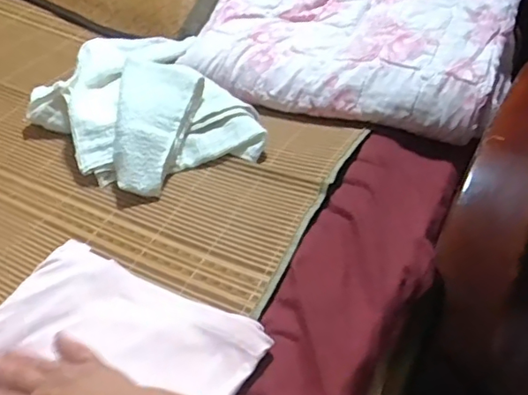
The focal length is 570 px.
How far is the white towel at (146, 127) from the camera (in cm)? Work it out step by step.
Edge pixels: (26, 117), (258, 117)
Real span ≈ 31.3 cm
Span in pixels = 258 - 26 = 232 px
Distance = focal length * real span / span in pixels = 570 * 31.3 / 232 = 76.9 cm
